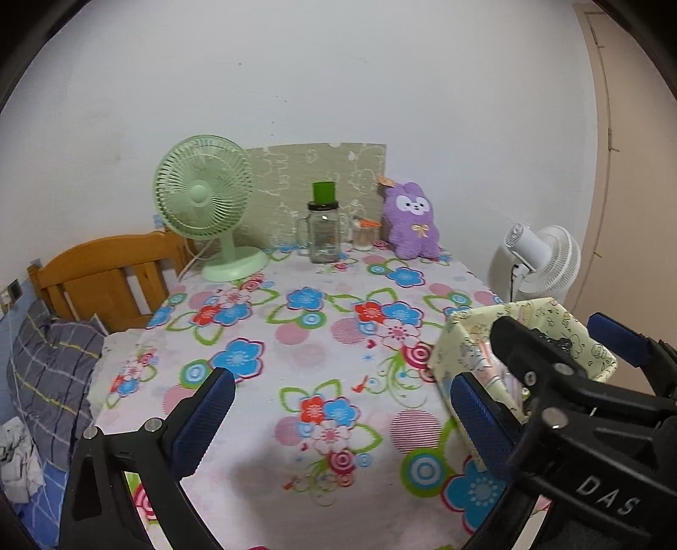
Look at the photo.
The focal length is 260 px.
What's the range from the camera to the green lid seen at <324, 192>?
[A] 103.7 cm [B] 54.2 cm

[B] 54.2 cm

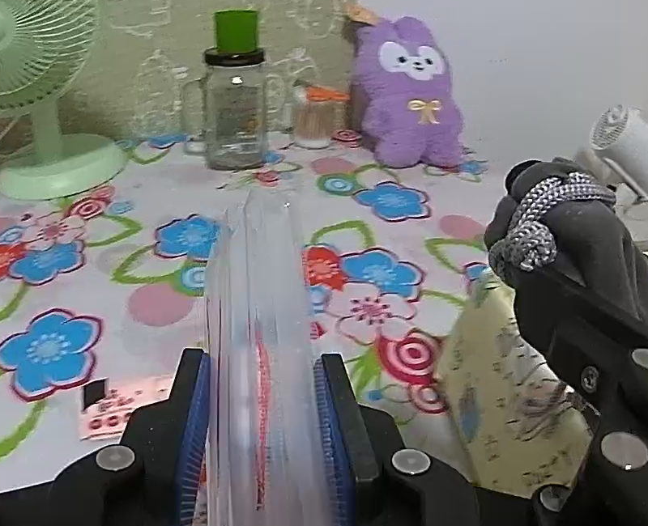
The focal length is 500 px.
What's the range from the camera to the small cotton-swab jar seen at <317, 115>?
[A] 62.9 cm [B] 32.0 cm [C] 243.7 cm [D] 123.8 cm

[A] 62.9 cm

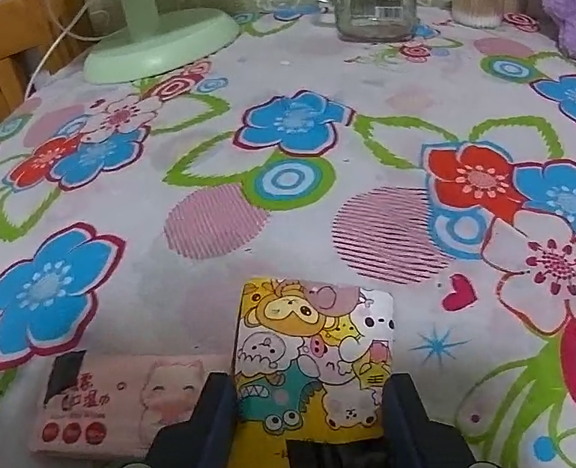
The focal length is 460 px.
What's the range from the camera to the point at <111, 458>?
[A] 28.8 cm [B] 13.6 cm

[B] 13.6 cm

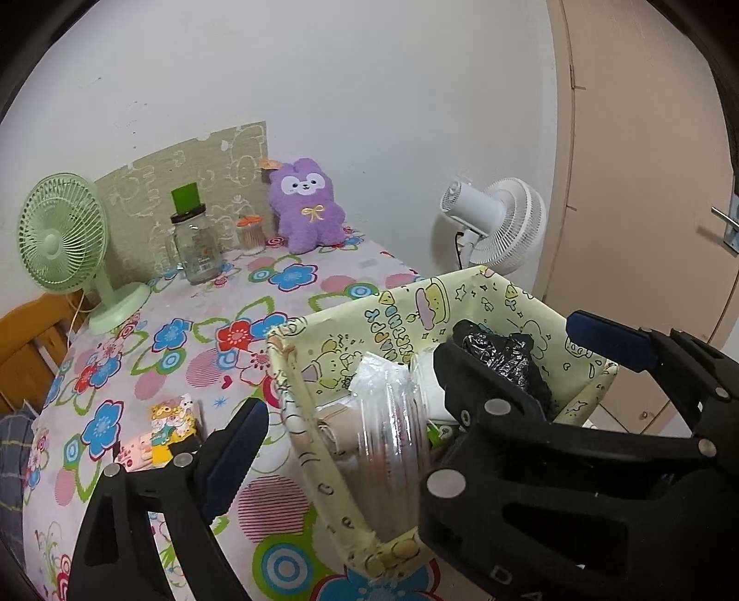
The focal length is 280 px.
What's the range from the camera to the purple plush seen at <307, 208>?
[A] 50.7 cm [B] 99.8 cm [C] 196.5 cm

[A] 50.7 cm

